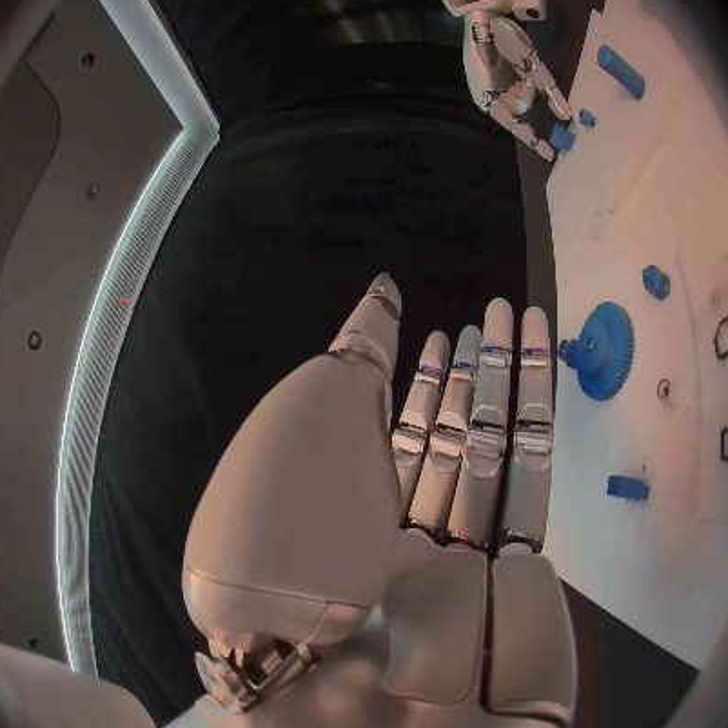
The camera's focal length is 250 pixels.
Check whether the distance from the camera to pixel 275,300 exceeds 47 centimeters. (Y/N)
Y.
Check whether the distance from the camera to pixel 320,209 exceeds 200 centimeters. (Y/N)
N.
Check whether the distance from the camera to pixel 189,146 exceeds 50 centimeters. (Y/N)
Y.
